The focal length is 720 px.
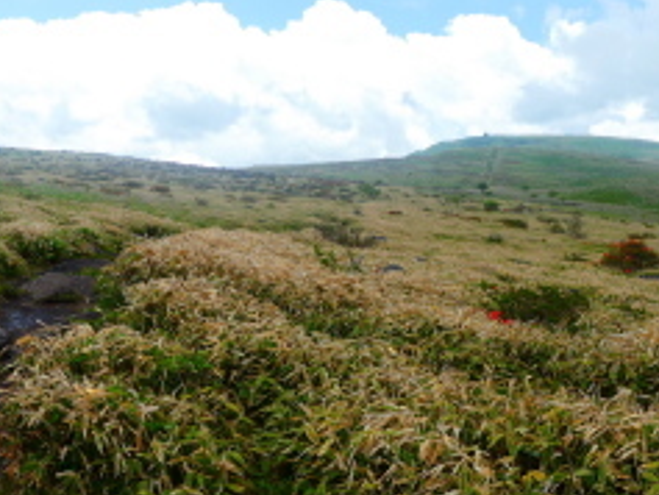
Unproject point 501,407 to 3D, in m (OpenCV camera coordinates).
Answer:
(1.77, 1.73, 8.47)

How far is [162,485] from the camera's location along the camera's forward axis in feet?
21.2

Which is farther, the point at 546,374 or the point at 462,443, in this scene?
the point at 546,374

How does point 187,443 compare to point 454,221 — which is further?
point 454,221

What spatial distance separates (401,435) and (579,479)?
148 cm

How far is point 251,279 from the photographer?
49.6ft

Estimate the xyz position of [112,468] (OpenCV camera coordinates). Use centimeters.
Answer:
(-211, 217, 674)

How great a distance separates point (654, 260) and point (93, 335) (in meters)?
32.8

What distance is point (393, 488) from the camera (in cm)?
653

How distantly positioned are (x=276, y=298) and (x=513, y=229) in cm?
4683

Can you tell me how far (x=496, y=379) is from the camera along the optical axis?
10.8 m

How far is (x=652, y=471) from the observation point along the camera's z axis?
6.92 m

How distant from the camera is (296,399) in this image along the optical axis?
28.3ft

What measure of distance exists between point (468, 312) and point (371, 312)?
2016mm

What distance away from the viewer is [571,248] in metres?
46.5

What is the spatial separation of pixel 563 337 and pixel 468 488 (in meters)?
7.45

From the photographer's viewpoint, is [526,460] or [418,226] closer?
[526,460]

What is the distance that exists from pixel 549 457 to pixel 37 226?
21.3 meters

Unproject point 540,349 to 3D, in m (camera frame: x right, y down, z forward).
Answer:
(3.10, 1.57, 12.20)

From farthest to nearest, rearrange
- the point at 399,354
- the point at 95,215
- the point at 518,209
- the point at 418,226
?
the point at 518,209 → the point at 418,226 → the point at 95,215 → the point at 399,354

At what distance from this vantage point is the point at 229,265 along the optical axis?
16322mm

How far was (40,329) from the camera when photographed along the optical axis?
516 inches

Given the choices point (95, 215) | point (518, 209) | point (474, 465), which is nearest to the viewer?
point (474, 465)
